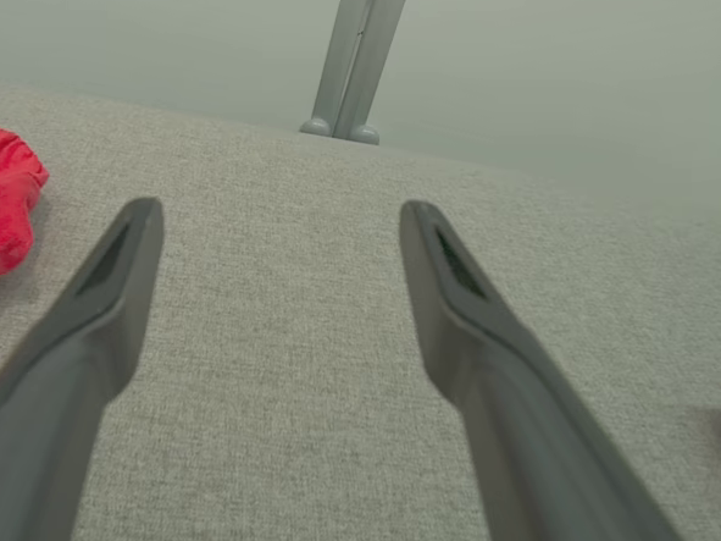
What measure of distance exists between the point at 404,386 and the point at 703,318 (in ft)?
0.642

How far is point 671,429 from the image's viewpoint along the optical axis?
0.914ft

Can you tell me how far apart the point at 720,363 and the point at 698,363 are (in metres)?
0.014

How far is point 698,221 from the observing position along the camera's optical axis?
486mm

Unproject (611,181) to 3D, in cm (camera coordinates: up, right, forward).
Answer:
(12.6, 34.4, 87.9)

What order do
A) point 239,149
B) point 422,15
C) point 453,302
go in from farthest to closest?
point 422,15
point 239,149
point 453,302

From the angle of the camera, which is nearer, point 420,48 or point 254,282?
point 254,282

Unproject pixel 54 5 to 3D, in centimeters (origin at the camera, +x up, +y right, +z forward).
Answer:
(29.6, -34.1, 59.5)

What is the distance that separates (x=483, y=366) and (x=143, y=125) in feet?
1.142

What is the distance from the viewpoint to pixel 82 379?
7.1 centimetres

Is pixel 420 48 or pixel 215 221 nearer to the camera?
pixel 215 221

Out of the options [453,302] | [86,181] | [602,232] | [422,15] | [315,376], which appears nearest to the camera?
[453,302]

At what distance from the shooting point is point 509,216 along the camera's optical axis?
390 mm

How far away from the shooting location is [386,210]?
0.355 m

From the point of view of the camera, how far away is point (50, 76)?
64.4 centimetres

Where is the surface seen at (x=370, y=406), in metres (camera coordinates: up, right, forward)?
(-0.051, 0.003, 0.239)

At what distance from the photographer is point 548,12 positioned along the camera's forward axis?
2.324 ft

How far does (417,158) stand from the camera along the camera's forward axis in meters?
0.433

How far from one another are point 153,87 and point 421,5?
1.095 ft

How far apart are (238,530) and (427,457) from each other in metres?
0.074

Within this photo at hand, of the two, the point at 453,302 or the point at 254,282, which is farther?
the point at 254,282

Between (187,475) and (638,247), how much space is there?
1.055 ft

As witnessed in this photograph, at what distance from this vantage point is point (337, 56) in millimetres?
699
